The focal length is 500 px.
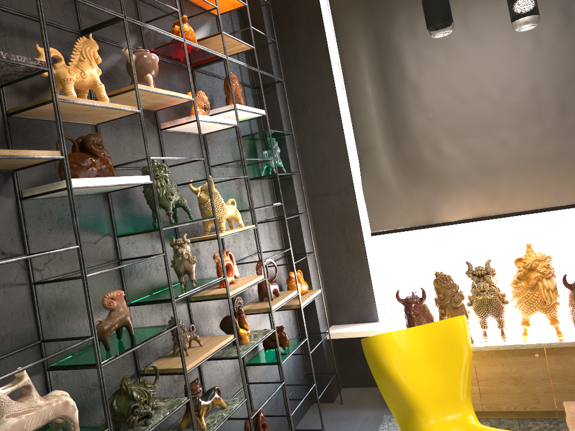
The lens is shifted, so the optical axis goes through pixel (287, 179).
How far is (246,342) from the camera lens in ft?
9.78

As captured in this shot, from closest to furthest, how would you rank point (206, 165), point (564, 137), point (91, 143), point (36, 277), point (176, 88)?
point (36, 277), point (91, 143), point (206, 165), point (176, 88), point (564, 137)

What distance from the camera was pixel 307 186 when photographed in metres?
4.48

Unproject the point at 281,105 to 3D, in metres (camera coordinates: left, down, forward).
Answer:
(0.06, -0.63, 4.27)

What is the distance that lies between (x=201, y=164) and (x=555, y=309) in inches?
98.1

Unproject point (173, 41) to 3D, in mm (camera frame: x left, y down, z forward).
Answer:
(708, -854, 3076)

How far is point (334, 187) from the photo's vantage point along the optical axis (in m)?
4.39

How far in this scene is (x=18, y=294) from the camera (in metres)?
1.87

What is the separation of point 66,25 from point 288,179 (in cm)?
227

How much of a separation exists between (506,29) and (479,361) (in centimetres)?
248

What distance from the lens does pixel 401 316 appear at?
4343mm

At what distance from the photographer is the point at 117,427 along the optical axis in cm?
201

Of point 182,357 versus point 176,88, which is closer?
point 182,357

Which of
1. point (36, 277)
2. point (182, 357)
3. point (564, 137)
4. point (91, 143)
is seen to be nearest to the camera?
point (36, 277)

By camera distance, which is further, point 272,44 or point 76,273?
point 272,44

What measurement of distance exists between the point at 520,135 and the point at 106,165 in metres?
3.10

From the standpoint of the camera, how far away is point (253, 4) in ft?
14.1

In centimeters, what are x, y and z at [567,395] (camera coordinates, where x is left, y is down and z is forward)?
(-182, 141, 323)

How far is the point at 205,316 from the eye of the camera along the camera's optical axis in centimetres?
298

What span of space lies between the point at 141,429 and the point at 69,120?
4.43 ft

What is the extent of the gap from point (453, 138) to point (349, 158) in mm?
881

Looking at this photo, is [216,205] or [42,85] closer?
[42,85]

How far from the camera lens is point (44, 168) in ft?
6.86
